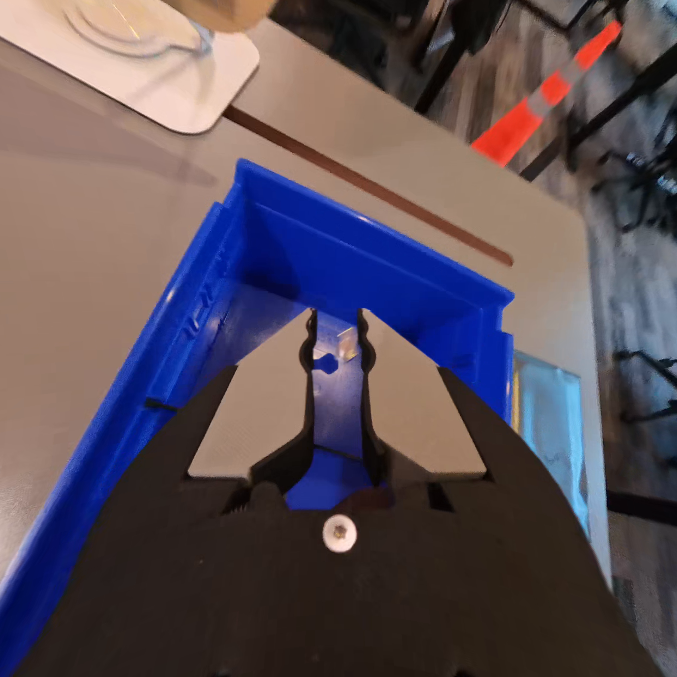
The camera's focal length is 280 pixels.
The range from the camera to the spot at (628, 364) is 1.656 meters.
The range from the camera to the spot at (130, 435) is 0.139 meters.
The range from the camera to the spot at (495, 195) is 0.411 meters.
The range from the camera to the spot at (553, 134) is 2.096 meters.
